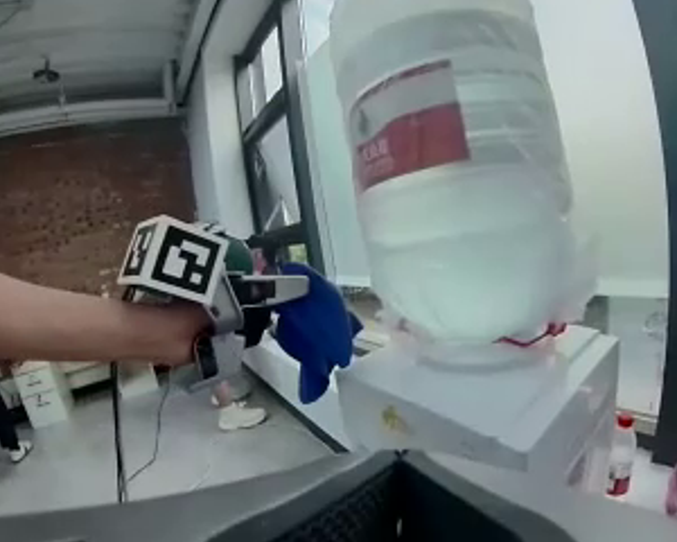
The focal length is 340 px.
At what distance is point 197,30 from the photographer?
7.451 ft

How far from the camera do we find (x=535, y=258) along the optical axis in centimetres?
29.5

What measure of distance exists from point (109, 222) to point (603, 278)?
3771mm

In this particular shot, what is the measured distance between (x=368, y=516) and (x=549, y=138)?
0.35 m

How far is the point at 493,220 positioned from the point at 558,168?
98 mm

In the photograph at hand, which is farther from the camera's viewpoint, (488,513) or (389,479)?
(389,479)

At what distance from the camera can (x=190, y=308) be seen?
0.32 m

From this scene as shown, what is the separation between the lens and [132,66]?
277.9 centimetres

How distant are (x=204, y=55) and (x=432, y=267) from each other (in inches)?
116.78

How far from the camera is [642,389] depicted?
62.9cm

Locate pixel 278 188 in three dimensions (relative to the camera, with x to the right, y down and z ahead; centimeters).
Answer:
(-43.4, -58.7, 244.9)

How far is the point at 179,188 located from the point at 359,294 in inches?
98.86

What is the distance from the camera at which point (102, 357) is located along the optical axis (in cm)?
28.5

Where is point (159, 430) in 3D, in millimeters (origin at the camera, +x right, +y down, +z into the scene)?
(-1302, 1092, 2211)

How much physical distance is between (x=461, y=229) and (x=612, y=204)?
639 millimetres

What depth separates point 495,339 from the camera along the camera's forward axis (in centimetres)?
35.5

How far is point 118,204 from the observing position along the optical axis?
10.257 ft

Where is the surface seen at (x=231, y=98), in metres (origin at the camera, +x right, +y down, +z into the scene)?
(-0.883, -1.365, 2.595)

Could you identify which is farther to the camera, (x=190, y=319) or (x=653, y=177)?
(x=653, y=177)

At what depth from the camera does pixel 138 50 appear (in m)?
2.58

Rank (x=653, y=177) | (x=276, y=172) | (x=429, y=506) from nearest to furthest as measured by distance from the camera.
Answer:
(x=429, y=506)
(x=653, y=177)
(x=276, y=172)

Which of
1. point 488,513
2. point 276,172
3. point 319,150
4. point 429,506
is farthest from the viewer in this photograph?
point 276,172

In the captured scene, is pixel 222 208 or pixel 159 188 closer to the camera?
pixel 222 208
